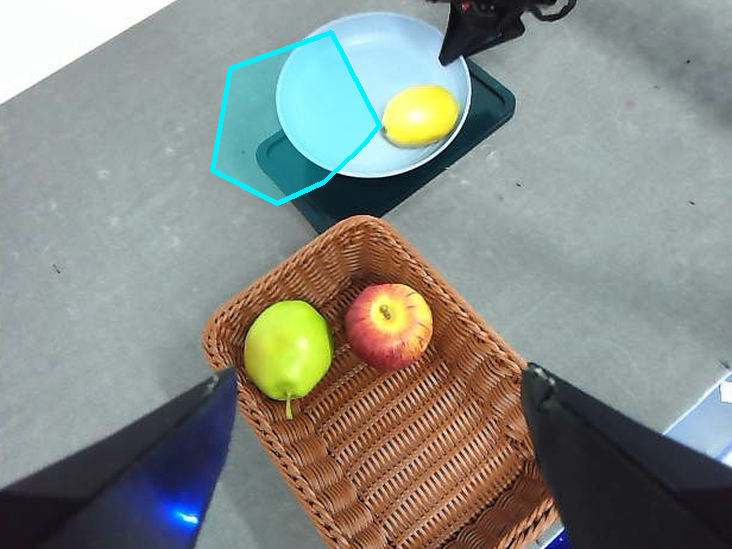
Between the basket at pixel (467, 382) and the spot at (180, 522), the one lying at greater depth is the basket at pixel (467, 382).
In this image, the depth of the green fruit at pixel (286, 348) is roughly 17.2 inches.
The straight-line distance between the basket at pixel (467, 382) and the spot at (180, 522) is 15.5 inches.
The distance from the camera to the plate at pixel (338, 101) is 24.4 inches.
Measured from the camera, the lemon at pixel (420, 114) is 21.8 inches away.
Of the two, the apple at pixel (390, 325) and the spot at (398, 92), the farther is the spot at (398, 92).
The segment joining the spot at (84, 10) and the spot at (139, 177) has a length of 10.2 inches.
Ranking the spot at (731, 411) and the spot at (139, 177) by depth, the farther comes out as the spot at (139, 177).
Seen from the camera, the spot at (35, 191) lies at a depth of 25.7 inches.
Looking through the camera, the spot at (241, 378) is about 18.0 inches away.
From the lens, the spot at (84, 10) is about 27.9 inches away.
